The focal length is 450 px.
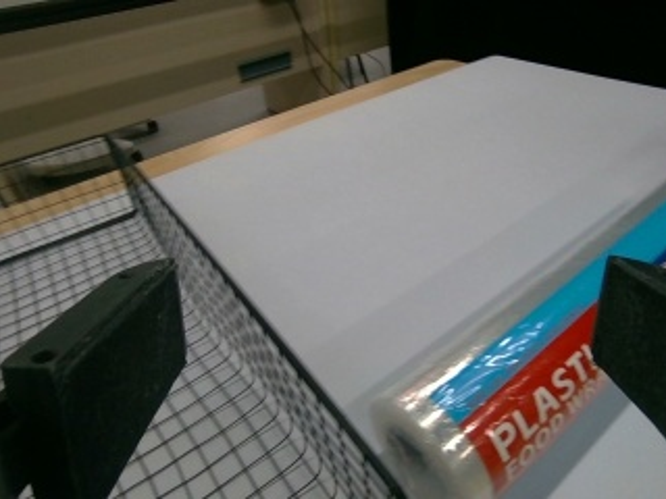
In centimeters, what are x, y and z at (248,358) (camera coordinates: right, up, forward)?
(-4.7, -6.1, 25.2)

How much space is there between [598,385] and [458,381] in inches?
2.61

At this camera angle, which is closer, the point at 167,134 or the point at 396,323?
the point at 396,323

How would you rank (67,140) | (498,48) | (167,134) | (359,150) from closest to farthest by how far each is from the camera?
1. (359,150)
2. (498,48)
3. (67,140)
4. (167,134)

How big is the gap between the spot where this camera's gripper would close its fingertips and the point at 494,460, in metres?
0.100

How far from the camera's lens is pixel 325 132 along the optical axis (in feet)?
1.713

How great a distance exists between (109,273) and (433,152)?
0.317 metres

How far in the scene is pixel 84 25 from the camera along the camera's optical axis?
1144 mm

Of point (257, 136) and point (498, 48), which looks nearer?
point (257, 136)

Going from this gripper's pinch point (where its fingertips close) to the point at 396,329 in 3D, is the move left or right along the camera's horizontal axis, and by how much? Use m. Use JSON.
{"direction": "right", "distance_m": 0.027}

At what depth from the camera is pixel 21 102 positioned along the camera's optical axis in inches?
45.68

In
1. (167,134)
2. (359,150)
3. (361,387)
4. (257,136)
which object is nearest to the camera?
(361,387)

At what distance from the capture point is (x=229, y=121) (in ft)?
6.945

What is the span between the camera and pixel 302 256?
337 mm

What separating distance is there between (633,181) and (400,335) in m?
0.267

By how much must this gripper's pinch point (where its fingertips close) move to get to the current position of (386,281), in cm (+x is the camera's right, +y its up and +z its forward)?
(2.5, -1.6, 19.5)

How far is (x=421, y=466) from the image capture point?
0.175m

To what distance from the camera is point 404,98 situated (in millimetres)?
587

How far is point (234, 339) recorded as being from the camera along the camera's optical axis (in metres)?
0.261

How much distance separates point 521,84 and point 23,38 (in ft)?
3.829

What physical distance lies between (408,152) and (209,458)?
0.343 metres

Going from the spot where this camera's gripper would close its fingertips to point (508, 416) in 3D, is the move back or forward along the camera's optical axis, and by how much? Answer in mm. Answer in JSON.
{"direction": "forward", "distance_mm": 59}

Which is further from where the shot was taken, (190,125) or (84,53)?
(190,125)

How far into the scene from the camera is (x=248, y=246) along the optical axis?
354 millimetres

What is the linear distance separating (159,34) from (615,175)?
48.54 inches

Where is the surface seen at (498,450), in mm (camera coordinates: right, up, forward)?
(61, -74, 166)

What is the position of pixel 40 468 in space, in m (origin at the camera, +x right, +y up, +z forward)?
(-0.040, -0.030, 0.061)
